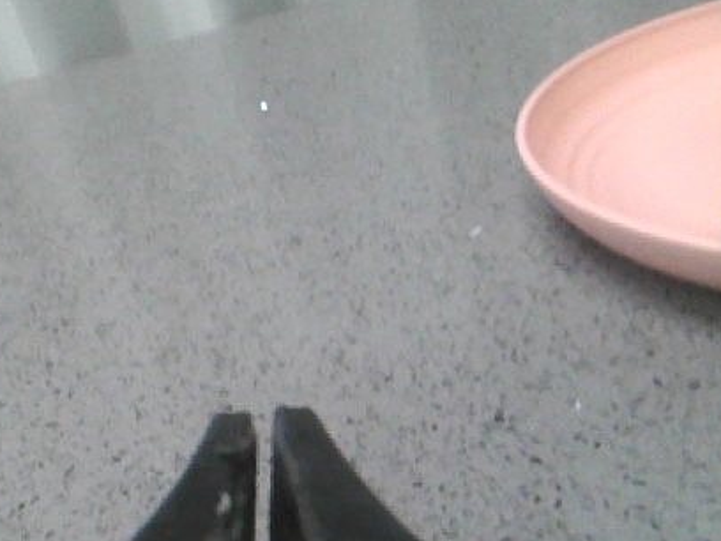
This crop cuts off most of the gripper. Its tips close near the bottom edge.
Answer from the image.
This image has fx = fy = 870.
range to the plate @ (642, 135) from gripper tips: 0.257m
